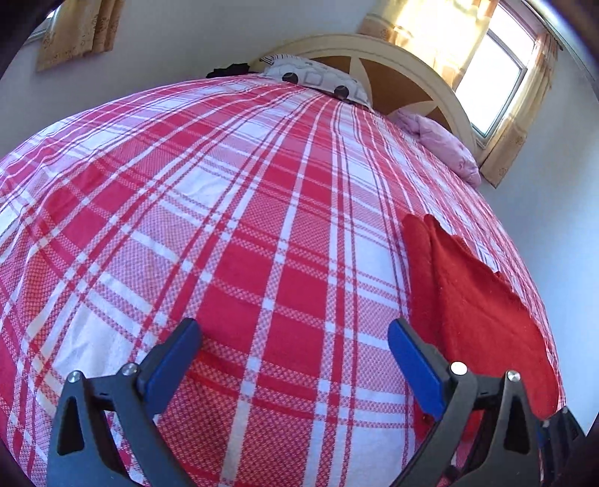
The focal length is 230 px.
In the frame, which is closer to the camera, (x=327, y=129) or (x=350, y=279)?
(x=350, y=279)

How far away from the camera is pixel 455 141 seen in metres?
0.990

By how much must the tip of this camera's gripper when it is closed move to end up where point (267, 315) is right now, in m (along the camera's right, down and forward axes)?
(-0.015, 0.000, 0.000)

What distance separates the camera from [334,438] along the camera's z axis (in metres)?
0.092

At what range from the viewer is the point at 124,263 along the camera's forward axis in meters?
0.113

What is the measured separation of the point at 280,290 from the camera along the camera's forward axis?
14.6 cm

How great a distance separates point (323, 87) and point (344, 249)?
1090 mm

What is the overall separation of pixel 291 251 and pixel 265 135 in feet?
0.700

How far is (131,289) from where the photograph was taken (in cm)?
10.6

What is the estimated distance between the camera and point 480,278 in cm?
25.5

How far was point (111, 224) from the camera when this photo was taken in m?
0.124

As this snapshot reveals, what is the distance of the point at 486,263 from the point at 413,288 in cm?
30.3

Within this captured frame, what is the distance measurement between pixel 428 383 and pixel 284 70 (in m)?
1.204

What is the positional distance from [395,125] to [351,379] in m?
1.326

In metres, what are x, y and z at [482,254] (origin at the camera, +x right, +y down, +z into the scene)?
(0.376, -0.001, 0.339)

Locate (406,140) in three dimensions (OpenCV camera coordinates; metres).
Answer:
(0.504, -0.510, 0.834)

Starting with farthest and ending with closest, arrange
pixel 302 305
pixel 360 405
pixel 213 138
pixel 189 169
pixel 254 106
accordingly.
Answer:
1. pixel 254 106
2. pixel 213 138
3. pixel 189 169
4. pixel 302 305
5. pixel 360 405

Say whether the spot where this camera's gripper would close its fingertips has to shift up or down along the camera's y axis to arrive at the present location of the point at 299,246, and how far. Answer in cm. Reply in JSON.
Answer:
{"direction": "up", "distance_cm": 4.2}

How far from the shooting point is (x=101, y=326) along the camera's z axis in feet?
0.279

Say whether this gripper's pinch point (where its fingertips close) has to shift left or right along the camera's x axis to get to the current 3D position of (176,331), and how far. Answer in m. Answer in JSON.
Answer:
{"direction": "left", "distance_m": 0.051}

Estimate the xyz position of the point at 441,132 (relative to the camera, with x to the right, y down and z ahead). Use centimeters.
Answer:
(84.1, -69.4, 95.0)

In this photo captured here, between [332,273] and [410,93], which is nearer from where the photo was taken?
[332,273]

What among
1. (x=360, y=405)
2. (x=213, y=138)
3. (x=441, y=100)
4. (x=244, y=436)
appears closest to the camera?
(x=244, y=436)

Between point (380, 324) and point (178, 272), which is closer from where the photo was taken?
point (178, 272)

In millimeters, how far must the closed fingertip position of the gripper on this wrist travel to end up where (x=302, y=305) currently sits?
15

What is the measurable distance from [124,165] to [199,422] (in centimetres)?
21.7

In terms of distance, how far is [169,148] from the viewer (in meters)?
0.203
